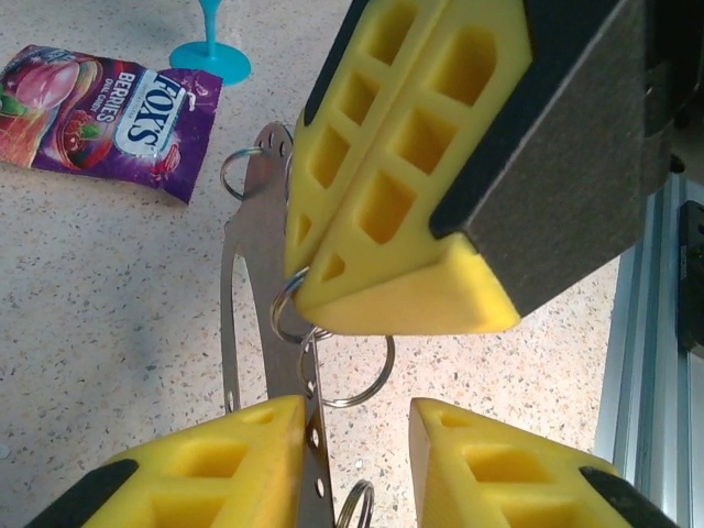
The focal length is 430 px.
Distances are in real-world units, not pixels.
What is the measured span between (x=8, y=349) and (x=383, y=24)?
25.9 cm

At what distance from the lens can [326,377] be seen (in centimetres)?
25.8

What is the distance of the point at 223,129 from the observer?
1.196ft

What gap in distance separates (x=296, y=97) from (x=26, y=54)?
214mm

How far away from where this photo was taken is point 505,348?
298 millimetres

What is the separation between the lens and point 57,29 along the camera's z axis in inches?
15.50

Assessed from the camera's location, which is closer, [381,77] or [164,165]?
[381,77]

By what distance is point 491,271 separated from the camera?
0.064 metres

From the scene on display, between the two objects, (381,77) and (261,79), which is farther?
(261,79)

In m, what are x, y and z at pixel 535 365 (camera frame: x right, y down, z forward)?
(0.127, 0.071, 0.295)

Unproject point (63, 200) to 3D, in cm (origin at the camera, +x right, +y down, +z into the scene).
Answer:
(-19.6, -4.3, 28.8)

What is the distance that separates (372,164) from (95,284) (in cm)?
24.9

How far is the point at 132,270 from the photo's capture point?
27.0 centimetres

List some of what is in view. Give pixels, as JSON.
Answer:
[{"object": "keyring", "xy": [278, 315]}]

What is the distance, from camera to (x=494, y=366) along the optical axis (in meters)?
0.287

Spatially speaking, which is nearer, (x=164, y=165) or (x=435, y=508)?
(x=435, y=508)

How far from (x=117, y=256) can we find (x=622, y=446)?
35.0 centimetres

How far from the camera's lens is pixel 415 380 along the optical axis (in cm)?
27.0
